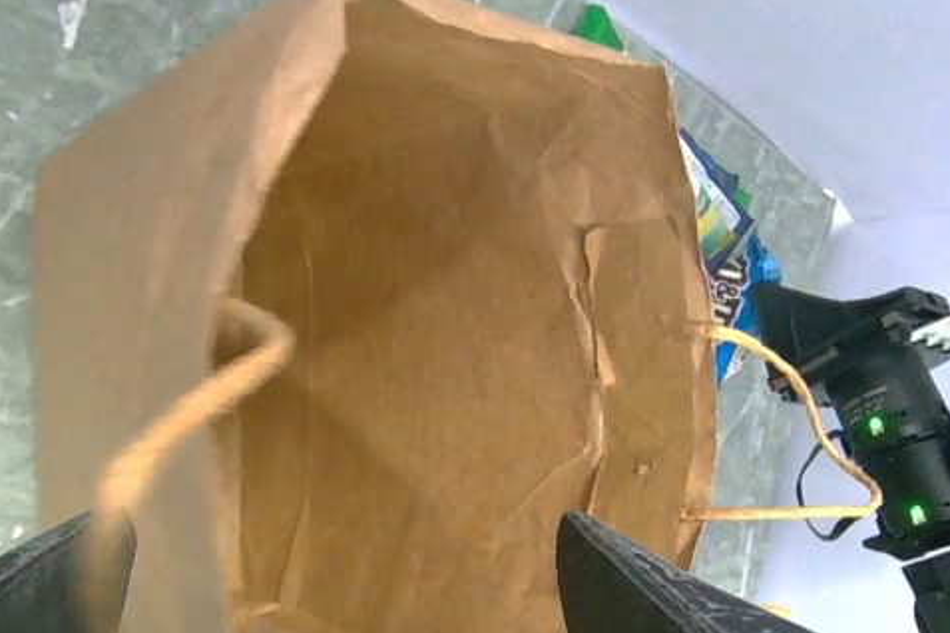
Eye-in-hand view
The gap between the jaw tips and the bag near x=391, y=221 is about 27 centimetres.
